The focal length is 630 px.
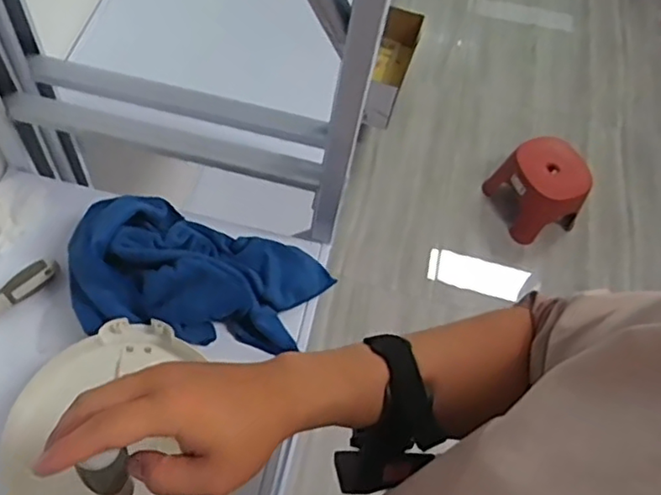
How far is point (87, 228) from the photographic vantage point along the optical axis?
0.640m

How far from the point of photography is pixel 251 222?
1.296 m

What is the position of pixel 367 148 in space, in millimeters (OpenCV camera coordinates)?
(121, -325, 2072)

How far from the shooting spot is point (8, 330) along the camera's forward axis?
0.636m

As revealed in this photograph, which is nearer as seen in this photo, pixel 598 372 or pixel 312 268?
pixel 598 372

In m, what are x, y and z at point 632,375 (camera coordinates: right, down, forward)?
(0.140, 0.059, 0.299)

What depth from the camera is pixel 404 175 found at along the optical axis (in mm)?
2139

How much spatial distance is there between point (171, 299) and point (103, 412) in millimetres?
280

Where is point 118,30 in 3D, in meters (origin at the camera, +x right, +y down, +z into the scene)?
(-0.231, -0.238, 0.672)

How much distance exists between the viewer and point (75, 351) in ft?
1.951

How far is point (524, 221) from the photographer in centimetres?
189.7

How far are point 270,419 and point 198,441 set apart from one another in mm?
48

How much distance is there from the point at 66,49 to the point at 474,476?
2.070 feet

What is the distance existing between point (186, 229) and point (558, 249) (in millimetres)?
1638

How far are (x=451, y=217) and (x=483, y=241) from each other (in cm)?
14.3

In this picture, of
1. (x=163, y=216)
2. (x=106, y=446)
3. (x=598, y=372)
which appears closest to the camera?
(x=598, y=372)

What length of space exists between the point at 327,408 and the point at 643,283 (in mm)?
1921

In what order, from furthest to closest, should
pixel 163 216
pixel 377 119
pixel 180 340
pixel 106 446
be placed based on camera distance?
1. pixel 377 119
2. pixel 163 216
3. pixel 180 340
4. pixel 106 446

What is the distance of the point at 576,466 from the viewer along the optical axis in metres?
0.283

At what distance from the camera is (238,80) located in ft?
2.257

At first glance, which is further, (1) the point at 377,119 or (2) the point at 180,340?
(1) the point at 377,119

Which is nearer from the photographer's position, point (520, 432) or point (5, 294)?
point (520, 432)

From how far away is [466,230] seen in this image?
83.14 inches
